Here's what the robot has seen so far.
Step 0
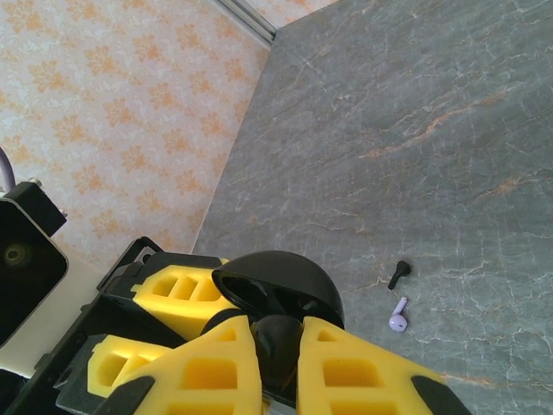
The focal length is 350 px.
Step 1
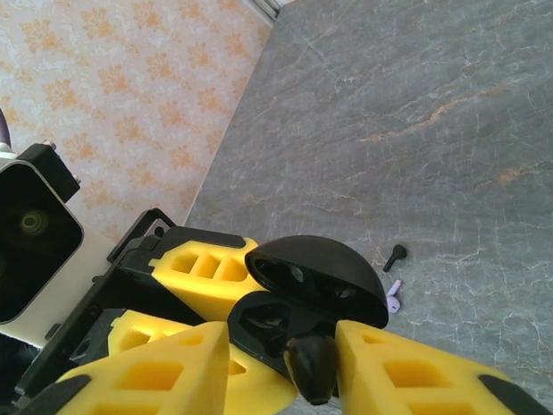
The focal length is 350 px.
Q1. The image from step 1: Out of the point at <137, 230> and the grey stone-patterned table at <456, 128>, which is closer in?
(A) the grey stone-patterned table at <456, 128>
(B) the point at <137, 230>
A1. (B)

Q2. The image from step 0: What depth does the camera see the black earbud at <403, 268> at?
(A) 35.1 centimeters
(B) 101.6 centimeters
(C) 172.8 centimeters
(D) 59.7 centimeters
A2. (A)

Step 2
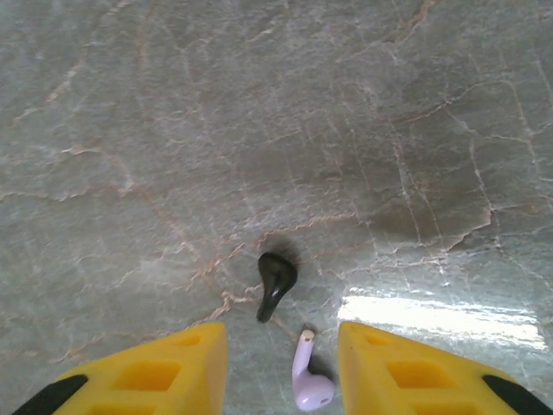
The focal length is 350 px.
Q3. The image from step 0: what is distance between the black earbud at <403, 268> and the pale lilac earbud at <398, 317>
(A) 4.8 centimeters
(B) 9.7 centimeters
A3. (A)

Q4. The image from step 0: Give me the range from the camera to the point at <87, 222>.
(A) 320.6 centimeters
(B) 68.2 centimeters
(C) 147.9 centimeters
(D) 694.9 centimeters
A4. (B)

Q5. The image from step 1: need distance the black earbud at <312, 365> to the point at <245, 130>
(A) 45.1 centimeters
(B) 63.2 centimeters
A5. (B)

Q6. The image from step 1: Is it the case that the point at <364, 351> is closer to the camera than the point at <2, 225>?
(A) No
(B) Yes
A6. (B)

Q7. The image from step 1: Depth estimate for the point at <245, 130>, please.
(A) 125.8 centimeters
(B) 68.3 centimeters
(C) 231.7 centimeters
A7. (B)

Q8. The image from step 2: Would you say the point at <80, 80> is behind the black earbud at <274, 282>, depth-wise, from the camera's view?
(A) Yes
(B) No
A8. (A)

